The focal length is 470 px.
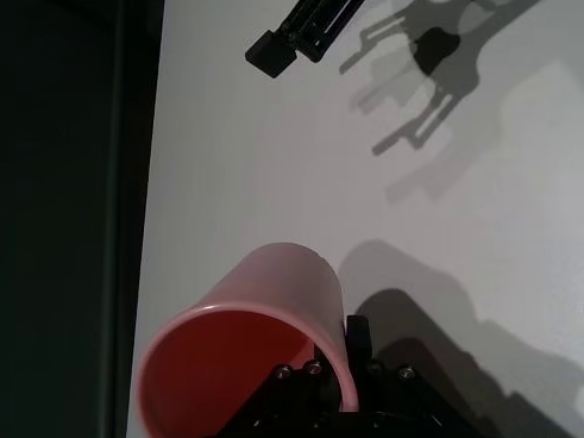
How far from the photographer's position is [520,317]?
221 mm

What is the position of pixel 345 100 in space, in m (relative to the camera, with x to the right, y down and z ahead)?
(0.040, -0.088, 0.342)

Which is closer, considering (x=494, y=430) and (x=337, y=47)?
(x=494, y=430)

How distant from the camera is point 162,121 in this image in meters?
0.537

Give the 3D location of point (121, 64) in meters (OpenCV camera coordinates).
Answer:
(-0.373, -0.339, 1.025)

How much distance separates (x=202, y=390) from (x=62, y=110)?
1.084 m

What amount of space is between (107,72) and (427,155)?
1.176 meters

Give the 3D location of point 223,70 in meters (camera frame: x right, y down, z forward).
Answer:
(-0.070, -0.152, 0.474)

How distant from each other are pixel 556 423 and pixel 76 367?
0.854 meters

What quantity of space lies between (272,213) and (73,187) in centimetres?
80.1

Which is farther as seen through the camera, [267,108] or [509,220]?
[267,108]

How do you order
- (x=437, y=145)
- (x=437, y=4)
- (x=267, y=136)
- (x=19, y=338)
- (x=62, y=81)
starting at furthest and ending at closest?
(x=62, y=81)
(x=19, y=338)
(x=267, y=136)
(x=437, y=4)
(x=437, y=145)

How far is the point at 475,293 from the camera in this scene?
24.0cm

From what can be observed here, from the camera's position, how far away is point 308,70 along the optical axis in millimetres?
380

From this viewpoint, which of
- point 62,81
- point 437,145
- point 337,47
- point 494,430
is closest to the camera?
point 494,430

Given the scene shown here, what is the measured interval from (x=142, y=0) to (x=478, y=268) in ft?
3.806

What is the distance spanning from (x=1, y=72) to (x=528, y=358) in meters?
1.149

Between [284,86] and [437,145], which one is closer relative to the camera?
[437,145]

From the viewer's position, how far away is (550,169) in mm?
228

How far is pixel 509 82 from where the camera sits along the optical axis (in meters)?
0.254

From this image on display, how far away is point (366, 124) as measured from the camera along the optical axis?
0.322 metres

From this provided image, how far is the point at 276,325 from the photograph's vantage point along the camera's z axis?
20.4cm

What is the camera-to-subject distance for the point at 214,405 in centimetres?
17.7
